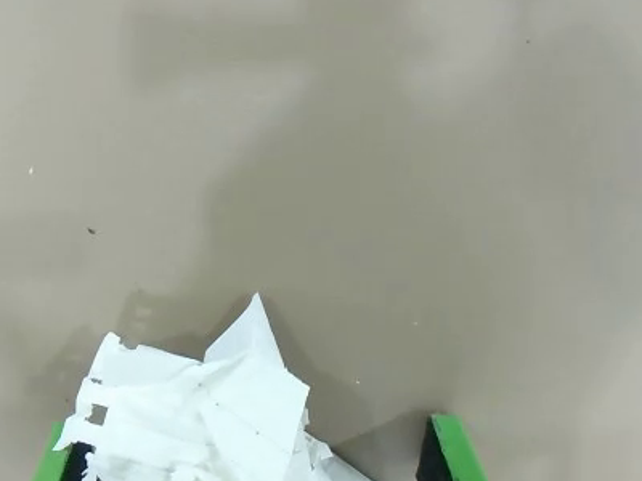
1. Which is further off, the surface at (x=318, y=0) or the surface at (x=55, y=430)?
The surface at (x=55, y=430)
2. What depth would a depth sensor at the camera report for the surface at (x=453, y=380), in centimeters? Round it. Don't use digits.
Fourteen centimetres
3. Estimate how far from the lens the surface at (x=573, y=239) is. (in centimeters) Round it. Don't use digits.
Twelve centimetres
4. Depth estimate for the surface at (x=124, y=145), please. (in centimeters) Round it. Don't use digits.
Eleven centimetres
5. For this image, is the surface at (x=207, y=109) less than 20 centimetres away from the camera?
Yes
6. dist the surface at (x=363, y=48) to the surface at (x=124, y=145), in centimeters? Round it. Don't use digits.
Five centimetres
